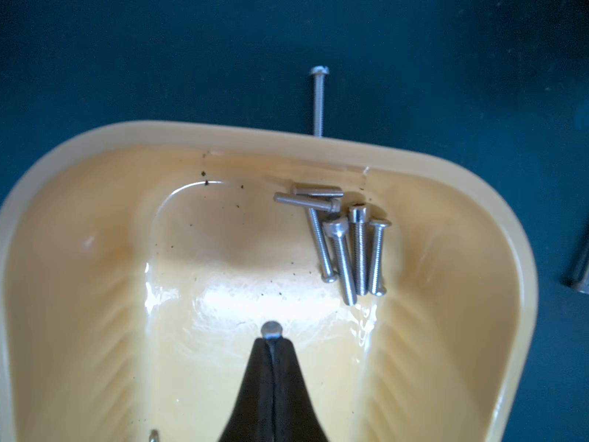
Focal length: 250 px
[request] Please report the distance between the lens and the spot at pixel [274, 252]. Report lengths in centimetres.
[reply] Around 13.3 cm.
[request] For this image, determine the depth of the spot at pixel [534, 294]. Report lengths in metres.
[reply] Around 0.083 m.
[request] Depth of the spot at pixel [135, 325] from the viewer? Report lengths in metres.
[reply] Around 0.130 m.
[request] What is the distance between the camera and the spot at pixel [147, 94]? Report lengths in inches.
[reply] Around 4.4 in.
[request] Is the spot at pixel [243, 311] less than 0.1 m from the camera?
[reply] Nope.
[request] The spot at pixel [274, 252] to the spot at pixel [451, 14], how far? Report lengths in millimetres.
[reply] Around 137 mm.
